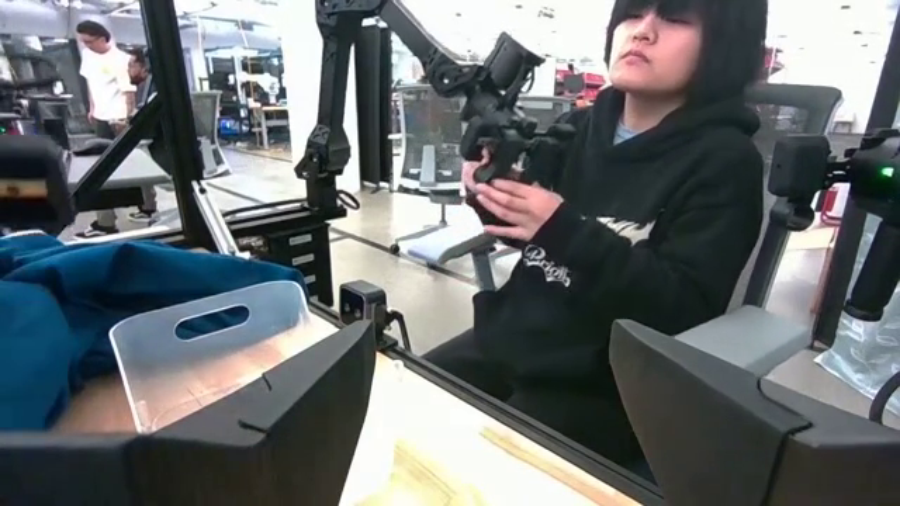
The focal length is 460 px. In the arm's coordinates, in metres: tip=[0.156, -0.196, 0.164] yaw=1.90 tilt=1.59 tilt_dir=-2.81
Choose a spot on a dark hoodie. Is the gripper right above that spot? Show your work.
Dark hoodie: at (636, 255)
Where the gripper would land: below the picture
Gap right in the picture ≈ 0.198 m
Gap up in the picture ≈ 0.389 m
Picture right, in the arm's axes = (cos(yaw), sin(yaw)) = (cos(1.90), sin(1.90)) = (-0.323, 0.946)
Picture up, in the arm's axes = (-sin(yaw), cos(yaw)) = (-0.946, -0.323)
Move = gap right × picture right + gap up × picture up = 0.198 × (-0.323, 0.946) + 0.389 × (-0.946, -0.323) = (-0.432, 0.062) m
Target = tip + move = (0.156, -0.196) + (-0.432, 0.062) = (-0.276, -0.134) m
Length of the move = √((-0.432)² + 0.062²) = 0.436 m
Lined up (within 0.02 m)? 0.436 ≥ 0.02, so no
